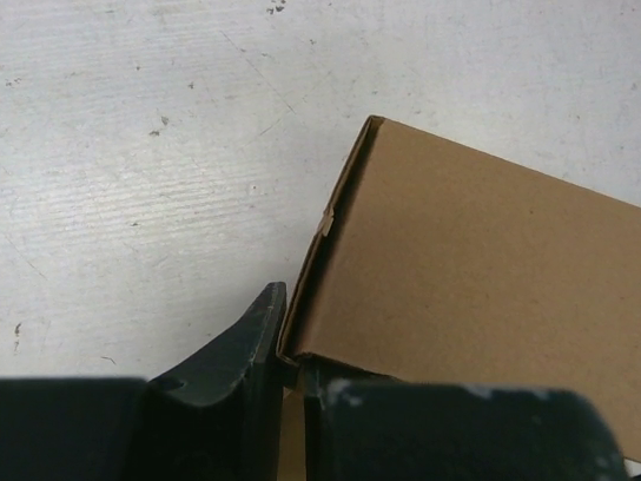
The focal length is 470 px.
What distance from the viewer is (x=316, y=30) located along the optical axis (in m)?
0.217

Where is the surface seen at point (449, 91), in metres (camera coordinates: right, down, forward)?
(0.064, -0.074, 0.232)

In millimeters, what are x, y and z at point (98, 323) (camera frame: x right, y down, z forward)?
(-93, 35, 190)

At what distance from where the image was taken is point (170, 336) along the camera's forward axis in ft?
0.646

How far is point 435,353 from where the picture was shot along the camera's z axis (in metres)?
0.092

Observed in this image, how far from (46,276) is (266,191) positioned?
9.8 cm

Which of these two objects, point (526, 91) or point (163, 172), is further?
point (526, 91)

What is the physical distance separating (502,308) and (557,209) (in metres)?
0.027

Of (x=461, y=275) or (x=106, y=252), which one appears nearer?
(x=461, y=275)

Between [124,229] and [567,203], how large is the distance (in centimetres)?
16.5

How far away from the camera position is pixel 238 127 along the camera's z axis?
20.7cm

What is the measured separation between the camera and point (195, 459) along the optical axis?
0.044 metres

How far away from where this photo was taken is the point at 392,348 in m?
0.092

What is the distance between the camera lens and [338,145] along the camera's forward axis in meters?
0.218

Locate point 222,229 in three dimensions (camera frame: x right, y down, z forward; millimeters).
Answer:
(-43, -5, 204)

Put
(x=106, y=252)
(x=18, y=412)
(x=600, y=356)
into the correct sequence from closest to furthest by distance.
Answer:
(x=18, y=412) < (x=600, y=356) < (x=106, y=252)

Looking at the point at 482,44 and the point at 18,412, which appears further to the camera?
the point at 482,44

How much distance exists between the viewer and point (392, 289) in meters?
0.097

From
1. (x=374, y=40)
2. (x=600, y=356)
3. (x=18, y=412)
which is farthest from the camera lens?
(x=374, y=40)

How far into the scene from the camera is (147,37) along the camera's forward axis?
0.655ft

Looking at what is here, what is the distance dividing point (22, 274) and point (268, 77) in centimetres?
13.4

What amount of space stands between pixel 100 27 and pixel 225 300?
0.129m
